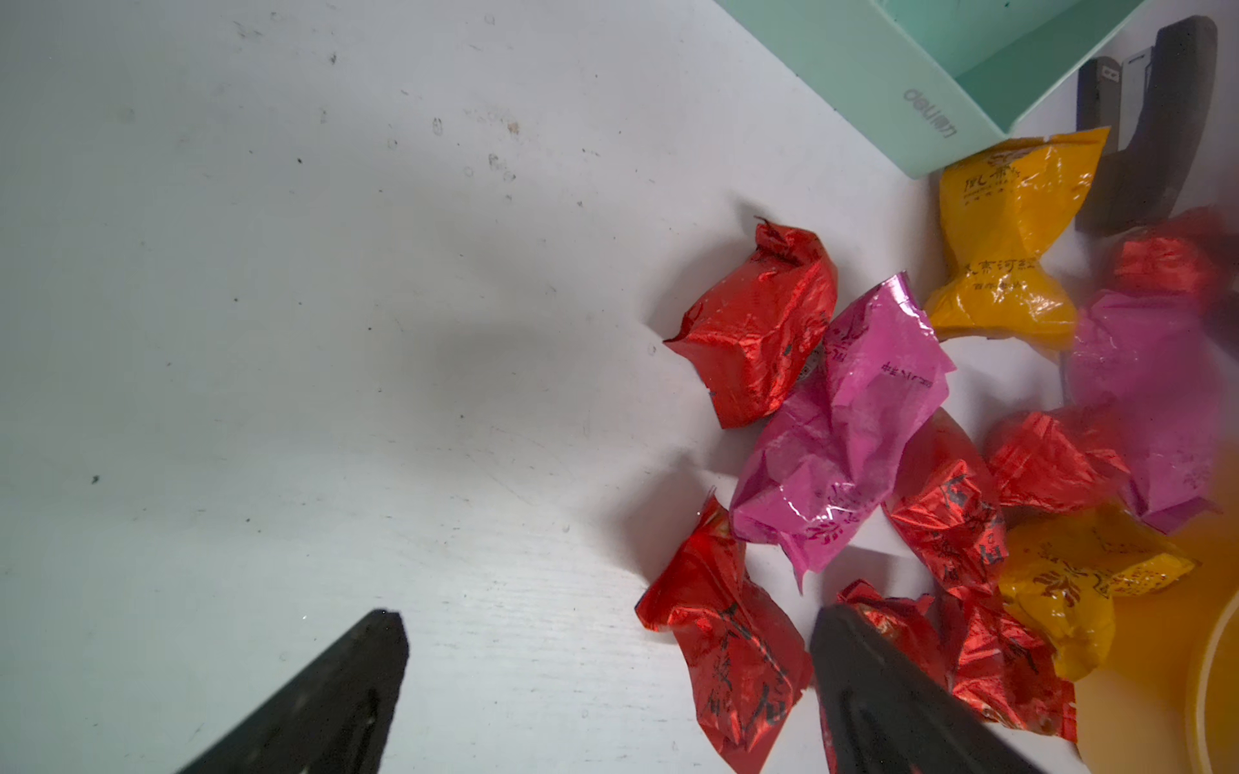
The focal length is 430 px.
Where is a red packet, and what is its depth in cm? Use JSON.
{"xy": [750, 665], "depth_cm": 15.2}
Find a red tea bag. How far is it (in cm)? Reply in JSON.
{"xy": [1056, 460], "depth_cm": 21.2}
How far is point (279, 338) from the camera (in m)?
0.14
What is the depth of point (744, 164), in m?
0.20
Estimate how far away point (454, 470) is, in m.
0.16
